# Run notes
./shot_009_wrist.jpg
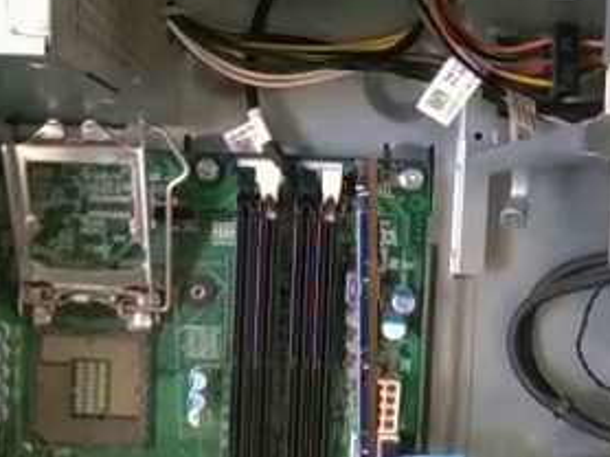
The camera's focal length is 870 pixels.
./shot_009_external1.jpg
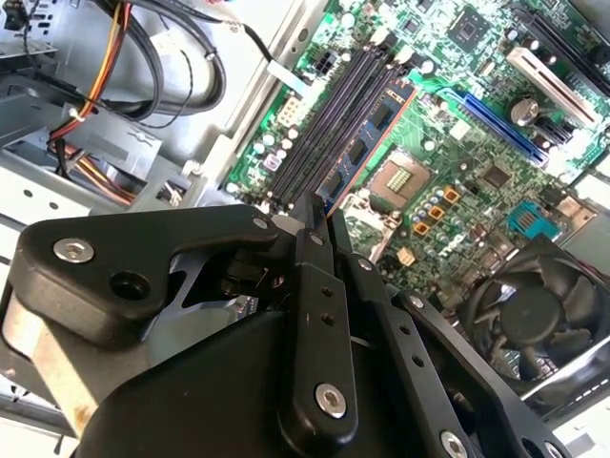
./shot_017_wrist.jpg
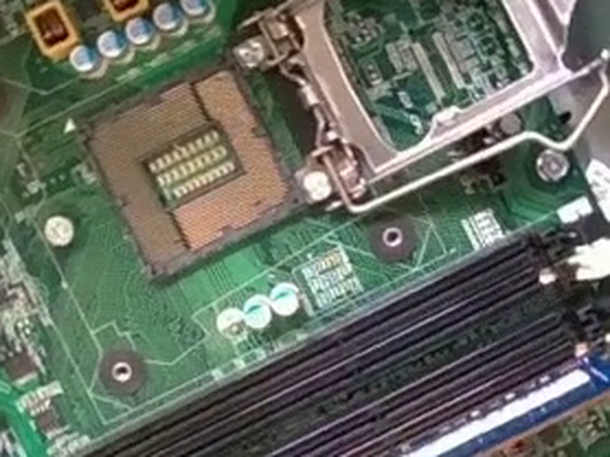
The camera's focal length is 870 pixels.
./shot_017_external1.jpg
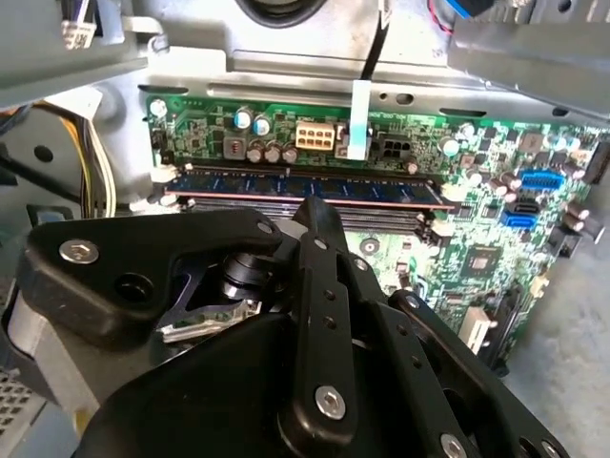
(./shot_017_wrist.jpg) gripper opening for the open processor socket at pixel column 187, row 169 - 39 mm
